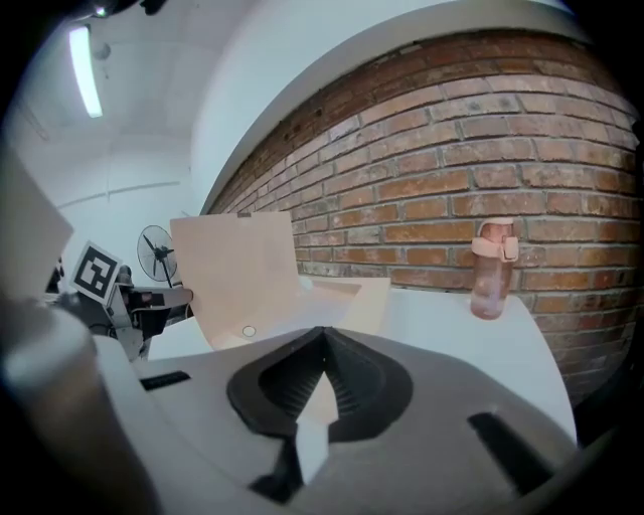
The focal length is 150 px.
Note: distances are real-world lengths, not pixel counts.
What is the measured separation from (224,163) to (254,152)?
0.620 ft

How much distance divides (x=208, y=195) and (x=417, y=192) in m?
1.572

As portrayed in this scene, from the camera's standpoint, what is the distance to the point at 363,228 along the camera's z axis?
444 millimetres

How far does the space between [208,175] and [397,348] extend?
1560 mm

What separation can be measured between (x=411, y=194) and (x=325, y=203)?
280 mm

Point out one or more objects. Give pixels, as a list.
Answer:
- cover (243, 273)

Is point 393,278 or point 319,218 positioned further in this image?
point 319,218

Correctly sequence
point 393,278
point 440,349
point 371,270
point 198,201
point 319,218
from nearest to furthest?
point 440,349
point 393,278
point 371,270
point 319,218
point 198,201

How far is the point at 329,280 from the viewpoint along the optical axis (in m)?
0.435

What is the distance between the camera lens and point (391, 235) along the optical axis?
39.3 cm

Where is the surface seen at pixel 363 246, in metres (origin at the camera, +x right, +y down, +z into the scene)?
(0.122, -0.020, 0.458)

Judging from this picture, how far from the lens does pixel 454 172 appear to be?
9.99 inches

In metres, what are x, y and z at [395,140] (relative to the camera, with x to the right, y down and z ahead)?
(0.185, -0.293, 0.316)

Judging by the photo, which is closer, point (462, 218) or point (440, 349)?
point (440, 349)

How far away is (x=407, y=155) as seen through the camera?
0.312 m

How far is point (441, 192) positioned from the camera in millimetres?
286

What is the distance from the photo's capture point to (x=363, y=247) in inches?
18.07

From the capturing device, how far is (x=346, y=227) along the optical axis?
48.2 cm
